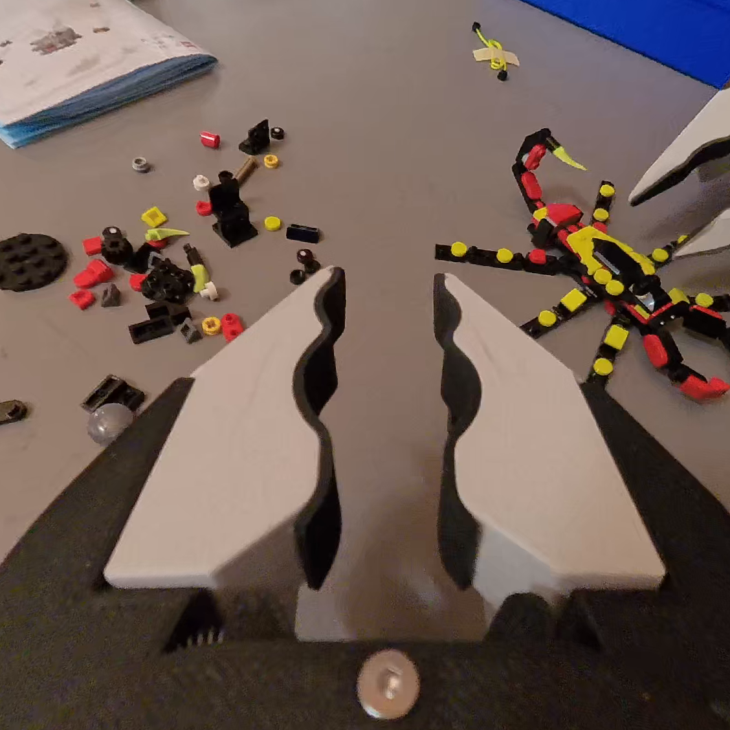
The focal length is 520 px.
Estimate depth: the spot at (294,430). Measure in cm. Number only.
8.6

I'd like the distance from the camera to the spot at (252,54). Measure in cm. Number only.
34.5

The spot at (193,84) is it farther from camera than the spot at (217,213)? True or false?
true

